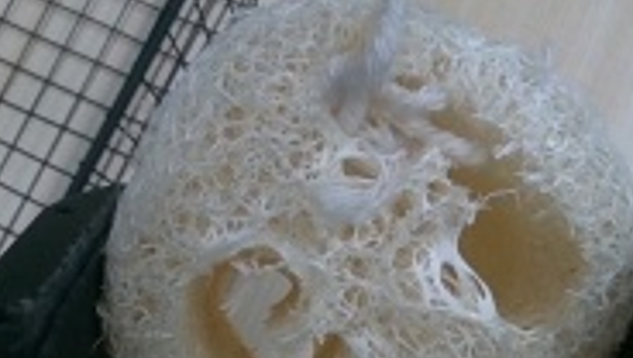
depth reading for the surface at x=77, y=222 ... 8 cm.
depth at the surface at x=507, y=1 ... 26 cm.
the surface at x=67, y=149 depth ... 25 cm.
